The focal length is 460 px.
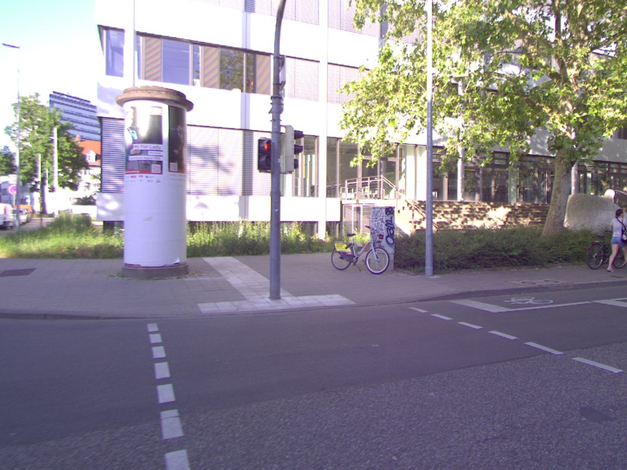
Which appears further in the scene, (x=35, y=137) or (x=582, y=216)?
(x=35, y=137)

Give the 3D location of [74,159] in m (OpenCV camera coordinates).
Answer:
(-38.45, -11.81, 78.40)

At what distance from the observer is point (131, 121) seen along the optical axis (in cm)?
1060

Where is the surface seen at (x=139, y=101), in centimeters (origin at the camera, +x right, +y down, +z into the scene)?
(-382, -286, 1049)

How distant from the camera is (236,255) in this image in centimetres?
1480

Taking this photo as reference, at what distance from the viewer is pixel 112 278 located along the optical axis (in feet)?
34.9

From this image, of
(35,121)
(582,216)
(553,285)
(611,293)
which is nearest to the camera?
(611,293)

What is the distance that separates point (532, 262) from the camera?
40.8 ft

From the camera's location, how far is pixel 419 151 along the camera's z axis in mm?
26945

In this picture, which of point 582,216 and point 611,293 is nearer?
point 611,293

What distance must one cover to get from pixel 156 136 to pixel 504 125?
34.0ft

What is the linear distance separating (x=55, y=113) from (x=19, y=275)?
7632 centimetres

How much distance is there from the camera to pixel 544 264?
12568mm

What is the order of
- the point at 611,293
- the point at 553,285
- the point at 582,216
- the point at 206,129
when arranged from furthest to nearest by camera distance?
the point at 206,129 > the point at 582,216 > the point at 553,285 > the point at 611,293

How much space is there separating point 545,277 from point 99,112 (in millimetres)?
18336

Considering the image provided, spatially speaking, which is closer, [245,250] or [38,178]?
[245,250]

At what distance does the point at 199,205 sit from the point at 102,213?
12.9 feet

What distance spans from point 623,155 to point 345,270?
100.0ft

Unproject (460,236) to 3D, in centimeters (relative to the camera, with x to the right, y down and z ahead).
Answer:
(408, 4, 1257)

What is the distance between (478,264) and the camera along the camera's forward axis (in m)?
11.9

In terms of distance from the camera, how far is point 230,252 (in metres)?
14.9

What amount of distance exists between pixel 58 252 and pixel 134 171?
225 inches

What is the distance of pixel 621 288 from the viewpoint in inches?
391
